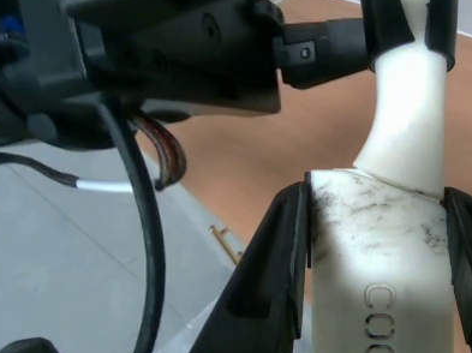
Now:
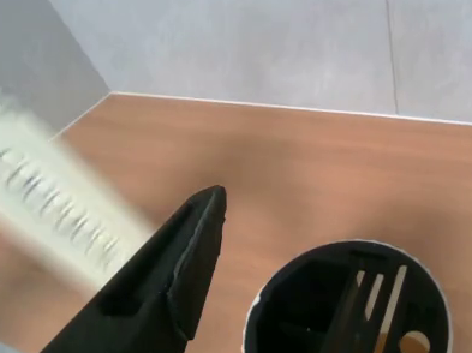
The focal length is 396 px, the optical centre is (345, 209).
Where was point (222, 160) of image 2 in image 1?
hidden
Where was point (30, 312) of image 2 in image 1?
[215, 175]
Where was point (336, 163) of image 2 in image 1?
out of view
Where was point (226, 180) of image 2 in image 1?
hidden
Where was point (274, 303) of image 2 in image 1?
out of view
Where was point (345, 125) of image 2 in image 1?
out of view
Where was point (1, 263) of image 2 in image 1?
[192, 124]
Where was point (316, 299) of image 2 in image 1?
out of view
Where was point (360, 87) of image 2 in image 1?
out of view
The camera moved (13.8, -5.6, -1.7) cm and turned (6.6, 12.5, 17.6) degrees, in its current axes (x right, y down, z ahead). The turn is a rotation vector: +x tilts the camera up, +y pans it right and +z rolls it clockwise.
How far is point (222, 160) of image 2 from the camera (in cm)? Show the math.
In image 1: hidden, so can't triangulate
Depth: about 81.0 cm
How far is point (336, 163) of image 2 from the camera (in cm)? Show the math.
In image 1: out of view, so can't triangulate
Depth: about 73.5 cm
